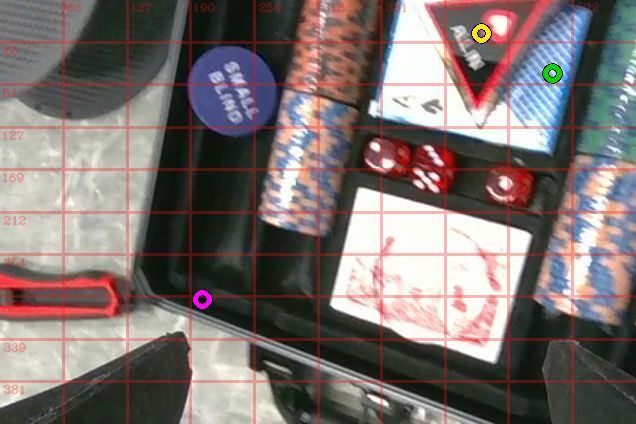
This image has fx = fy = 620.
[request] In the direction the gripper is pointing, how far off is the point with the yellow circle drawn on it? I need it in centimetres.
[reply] approx. 17.4 centimetres
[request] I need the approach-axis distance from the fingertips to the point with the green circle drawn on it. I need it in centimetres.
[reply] approx. 16.7 centimetres
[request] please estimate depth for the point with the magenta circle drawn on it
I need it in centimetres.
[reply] approx. 34.1 centimetres
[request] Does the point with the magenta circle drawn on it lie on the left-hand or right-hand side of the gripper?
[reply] left
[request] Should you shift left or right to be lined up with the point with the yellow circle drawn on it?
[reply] right
